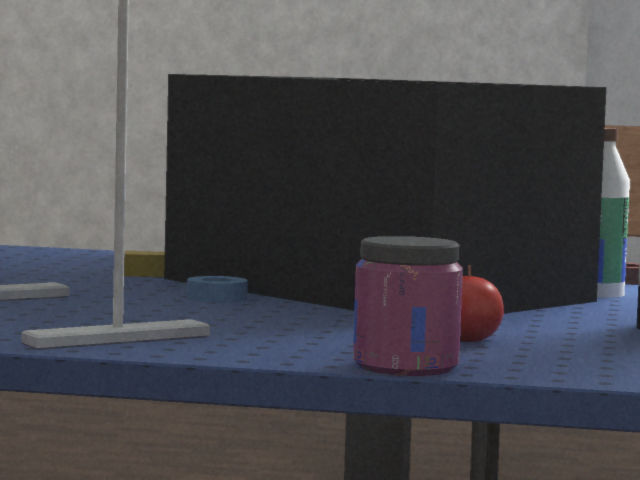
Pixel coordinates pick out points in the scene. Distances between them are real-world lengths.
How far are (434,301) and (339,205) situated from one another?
1.225 feet

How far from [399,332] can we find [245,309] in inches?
14.31

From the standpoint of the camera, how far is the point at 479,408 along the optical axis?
4.223 ft

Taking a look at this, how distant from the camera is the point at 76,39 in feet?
16.87

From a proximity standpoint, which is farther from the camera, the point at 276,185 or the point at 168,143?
the point at 168,143

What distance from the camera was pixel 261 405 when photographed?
4.324ft

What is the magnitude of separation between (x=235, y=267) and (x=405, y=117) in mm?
281

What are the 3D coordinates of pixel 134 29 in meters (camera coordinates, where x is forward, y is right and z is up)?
(5.250, -0.567, 0.643)

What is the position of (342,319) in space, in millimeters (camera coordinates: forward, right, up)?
(1591, 21, -74)

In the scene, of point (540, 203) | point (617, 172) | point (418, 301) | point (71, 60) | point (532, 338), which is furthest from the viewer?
point (71, 60)

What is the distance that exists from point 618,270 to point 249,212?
394mm

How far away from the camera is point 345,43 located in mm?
5706

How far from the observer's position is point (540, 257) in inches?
66.66

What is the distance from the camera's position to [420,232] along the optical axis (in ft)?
5.20

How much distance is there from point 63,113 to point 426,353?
3960 millimetres

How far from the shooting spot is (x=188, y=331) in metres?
1.45

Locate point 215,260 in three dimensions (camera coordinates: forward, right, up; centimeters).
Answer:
(179.0, -10.9, -2.1)

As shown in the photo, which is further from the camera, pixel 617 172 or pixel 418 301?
pixel 617 172

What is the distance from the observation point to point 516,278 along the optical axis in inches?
65.72

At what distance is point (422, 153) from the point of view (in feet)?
5.18

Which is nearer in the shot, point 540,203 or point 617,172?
point 540,203

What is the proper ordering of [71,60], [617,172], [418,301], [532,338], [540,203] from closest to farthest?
1. [418,301]
2. [532,338]
3. [540,203]
4. [617,172]
5. [71,60]

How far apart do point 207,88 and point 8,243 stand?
11.143 feet
